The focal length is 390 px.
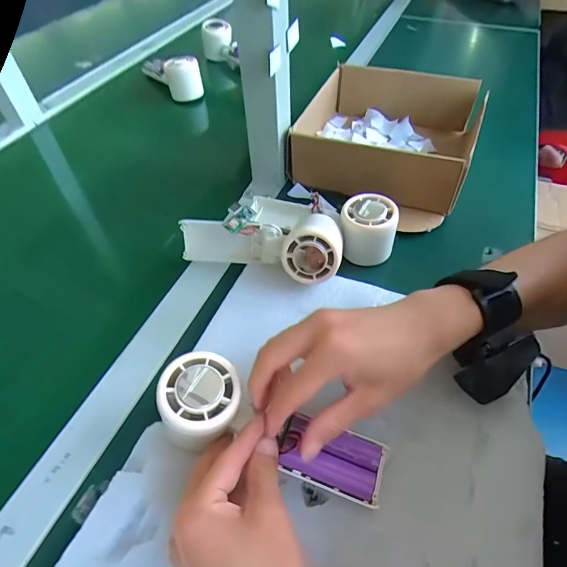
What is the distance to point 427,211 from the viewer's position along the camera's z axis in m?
0.462

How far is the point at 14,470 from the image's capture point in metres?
0.542

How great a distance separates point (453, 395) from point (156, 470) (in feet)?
0.756

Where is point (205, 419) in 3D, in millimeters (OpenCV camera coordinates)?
(-51, 88, 255)

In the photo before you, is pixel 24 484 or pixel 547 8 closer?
pixel 24 484

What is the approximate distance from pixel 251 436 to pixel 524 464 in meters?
0.197

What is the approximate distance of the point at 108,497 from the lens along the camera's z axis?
0.276 metres

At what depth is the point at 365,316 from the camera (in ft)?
0.873

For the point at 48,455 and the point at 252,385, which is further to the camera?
the point at 48,455

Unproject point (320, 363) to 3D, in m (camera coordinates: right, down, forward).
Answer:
(0.023, 0.049, 0.240)

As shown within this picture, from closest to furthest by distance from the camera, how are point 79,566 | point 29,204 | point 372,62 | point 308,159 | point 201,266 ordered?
point 79,566 < point 201,266 < point 308,159 < point 29,204 < point 372,62

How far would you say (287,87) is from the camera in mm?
443

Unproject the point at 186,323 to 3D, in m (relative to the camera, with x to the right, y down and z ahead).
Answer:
(-0.095, 0.040, 0.386)

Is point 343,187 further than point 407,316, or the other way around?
point 343,187

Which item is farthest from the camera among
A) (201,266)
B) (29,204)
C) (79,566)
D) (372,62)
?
(372,62)

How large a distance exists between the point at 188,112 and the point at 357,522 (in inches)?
27.59

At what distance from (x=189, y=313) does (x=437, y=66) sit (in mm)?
1122

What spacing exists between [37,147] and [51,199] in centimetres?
9.2

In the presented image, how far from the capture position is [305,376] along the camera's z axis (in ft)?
0.810

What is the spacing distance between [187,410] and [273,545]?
0.095 metres

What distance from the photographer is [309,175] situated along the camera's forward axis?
0.483 m

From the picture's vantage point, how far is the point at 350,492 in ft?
0.852

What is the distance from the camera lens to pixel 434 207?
45.5 centimetres
